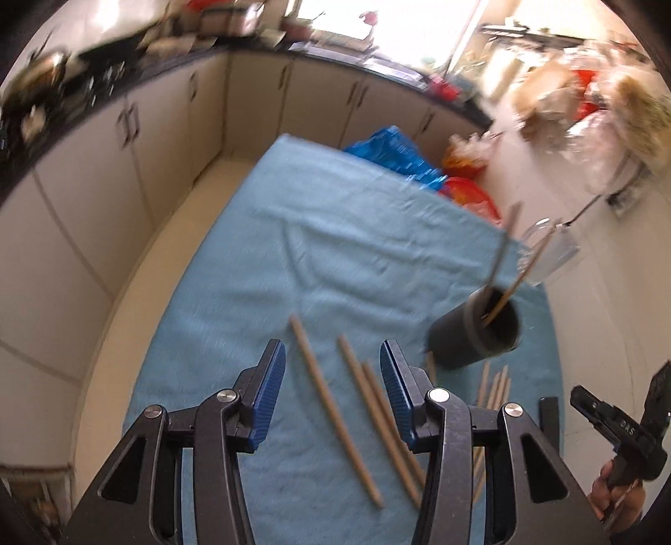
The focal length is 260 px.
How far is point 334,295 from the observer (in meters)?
0.312

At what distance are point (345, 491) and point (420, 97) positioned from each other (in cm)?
147.0

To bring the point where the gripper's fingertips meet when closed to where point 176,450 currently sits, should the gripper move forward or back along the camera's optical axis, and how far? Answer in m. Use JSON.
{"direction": "back", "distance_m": 0.073}

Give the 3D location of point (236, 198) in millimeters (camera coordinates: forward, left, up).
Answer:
(348, 143, 120)

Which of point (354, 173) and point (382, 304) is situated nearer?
point (382, 304)

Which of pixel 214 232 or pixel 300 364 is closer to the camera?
pixel 300 364

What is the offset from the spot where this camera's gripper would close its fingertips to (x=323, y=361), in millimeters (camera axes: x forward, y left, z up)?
(136, 11, -52)

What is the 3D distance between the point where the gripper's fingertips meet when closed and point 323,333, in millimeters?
155

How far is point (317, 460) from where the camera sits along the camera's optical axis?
20.7 cm

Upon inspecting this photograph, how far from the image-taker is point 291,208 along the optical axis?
0.368 metres

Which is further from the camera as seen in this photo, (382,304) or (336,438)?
(382,304)

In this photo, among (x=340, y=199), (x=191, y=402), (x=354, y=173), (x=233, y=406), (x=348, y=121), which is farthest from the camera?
(x=348, y=121)

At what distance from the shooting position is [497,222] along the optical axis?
81.9 cm

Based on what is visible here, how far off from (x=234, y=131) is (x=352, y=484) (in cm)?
171.1

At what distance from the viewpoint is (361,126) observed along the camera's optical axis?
1.216m

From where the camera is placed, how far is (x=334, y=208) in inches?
15.49

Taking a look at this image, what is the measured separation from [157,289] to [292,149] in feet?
2.923

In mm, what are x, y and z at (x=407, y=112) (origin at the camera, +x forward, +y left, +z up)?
(1099, -381, 873)

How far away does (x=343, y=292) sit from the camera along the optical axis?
12.51 inches

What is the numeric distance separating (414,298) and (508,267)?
306 millimetres

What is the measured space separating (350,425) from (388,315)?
0.474 ft

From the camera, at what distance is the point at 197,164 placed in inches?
47.15

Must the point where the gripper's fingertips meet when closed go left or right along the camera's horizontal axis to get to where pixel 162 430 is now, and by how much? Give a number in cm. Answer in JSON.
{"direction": "left", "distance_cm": 5.0}

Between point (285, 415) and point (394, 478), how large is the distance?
140 mm

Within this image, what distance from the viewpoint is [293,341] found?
0.879ft

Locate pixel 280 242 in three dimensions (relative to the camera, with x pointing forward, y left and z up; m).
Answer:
(0.330, 0.070, 0.048)

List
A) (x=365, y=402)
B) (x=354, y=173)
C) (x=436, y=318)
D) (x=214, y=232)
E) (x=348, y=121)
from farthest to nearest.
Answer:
1. (x=348, y=121)
2. (x=354, y=173)
3. (x=436, y=318)
4. (x=214, y=232)
5. (x=365, y=402)
